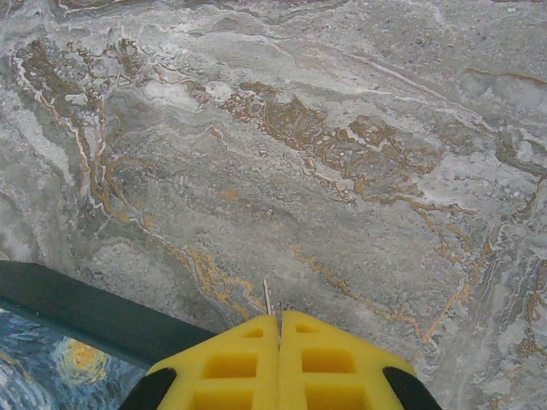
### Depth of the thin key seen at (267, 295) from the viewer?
16.5 centimeters

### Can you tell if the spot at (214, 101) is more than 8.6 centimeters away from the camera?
yes

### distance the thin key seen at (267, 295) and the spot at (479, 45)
17.9 centimeters

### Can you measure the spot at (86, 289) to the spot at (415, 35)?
22.9 centimeters

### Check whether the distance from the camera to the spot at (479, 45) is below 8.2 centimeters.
no

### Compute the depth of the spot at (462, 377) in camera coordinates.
14.6 centimeters

